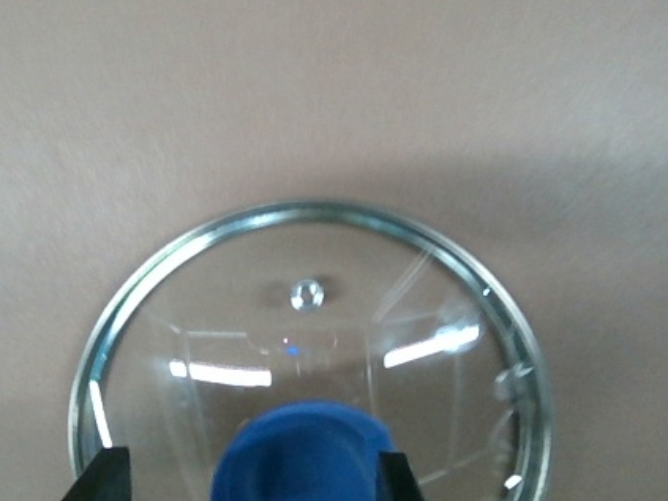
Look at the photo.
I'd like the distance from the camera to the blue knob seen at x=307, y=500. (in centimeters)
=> 17.0 cm
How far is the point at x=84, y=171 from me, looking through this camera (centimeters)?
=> 21.2 cm
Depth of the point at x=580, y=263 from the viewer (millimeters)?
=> 230 mm
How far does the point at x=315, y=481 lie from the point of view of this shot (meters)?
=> 0.170 m
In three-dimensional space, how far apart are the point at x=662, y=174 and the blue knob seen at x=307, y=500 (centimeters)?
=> 17.0 cm
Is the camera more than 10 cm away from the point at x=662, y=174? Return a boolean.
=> True
